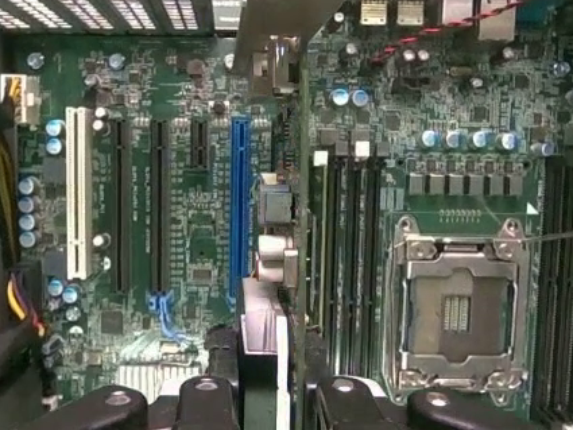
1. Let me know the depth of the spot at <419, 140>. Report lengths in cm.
Approx. 27.9 cm
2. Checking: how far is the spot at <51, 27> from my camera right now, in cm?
Approx. 24.1 cm
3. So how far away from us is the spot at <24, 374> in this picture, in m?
Approx. 0.237 m
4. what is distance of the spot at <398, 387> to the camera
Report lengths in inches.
Approx. 11.5 in
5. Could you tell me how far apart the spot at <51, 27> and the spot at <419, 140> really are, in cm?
Approx. 19.2 cm
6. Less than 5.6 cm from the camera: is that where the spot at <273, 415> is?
Nope
